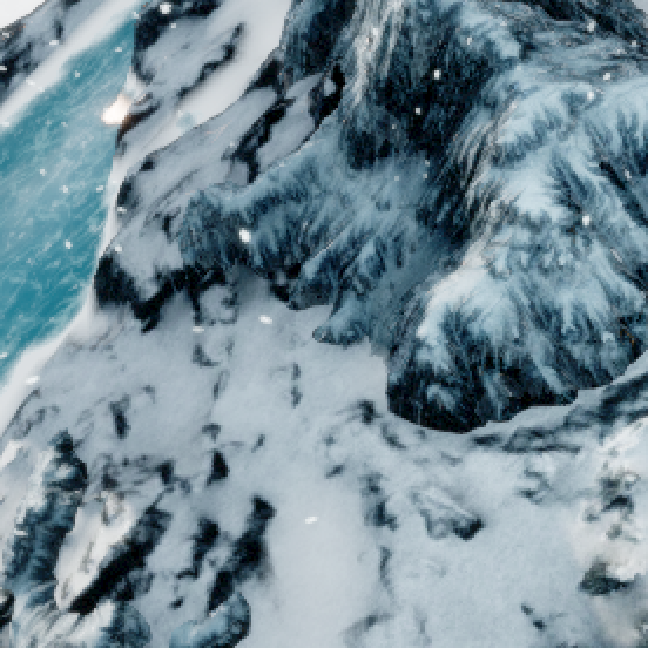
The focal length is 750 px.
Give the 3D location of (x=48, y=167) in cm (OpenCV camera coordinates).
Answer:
(-357, -192, 983)

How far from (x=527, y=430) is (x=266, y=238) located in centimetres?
237

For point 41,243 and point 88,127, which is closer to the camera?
point 41,243

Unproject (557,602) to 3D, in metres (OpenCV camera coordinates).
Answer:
(0.97, 1.18, 3.16)

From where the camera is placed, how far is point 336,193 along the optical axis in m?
5.20

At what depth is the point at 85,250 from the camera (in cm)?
802

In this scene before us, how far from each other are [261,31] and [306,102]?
295 centimetres

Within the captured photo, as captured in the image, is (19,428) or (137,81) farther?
(137,81)

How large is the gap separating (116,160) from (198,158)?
1.89 m

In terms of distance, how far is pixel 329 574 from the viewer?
3858 millimetres

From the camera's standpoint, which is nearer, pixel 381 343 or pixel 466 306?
pixel 466 306

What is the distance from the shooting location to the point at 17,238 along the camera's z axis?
9088mm

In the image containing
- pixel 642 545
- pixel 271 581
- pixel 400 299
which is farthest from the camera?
pixel 400 299

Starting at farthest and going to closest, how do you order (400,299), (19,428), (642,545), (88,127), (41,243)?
(88,127)
(41,243)
(19,428)
(400,299)
(642,545)

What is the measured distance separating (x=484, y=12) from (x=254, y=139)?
1941mm

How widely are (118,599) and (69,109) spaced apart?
320 inches

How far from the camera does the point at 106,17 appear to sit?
37.2ft

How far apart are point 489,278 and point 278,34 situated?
511 cm

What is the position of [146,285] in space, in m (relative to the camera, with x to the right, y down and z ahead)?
(-1.42, -0.27, 5.99)

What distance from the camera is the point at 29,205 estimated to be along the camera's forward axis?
31.2ft

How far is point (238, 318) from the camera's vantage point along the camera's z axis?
534cm

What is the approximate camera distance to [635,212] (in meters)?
3.98

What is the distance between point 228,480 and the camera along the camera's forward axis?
175 inches
